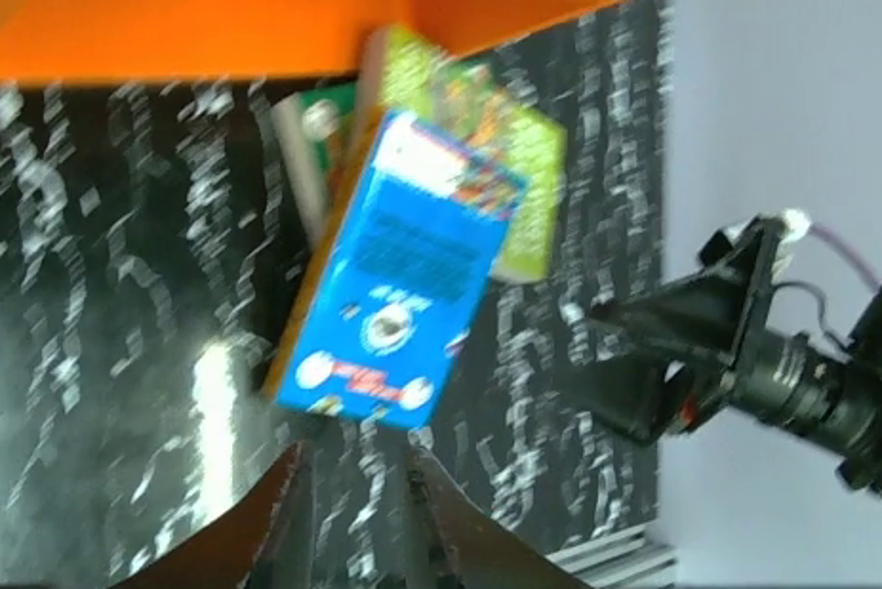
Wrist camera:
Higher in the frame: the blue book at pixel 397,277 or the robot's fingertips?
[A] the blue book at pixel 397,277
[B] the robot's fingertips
A
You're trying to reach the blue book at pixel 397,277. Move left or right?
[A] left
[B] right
B
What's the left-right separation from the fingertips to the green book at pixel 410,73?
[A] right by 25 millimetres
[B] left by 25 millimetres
A
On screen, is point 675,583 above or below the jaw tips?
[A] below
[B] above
A
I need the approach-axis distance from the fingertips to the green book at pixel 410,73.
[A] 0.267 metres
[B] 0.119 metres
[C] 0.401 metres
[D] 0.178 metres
C
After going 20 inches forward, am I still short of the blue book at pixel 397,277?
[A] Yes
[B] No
B
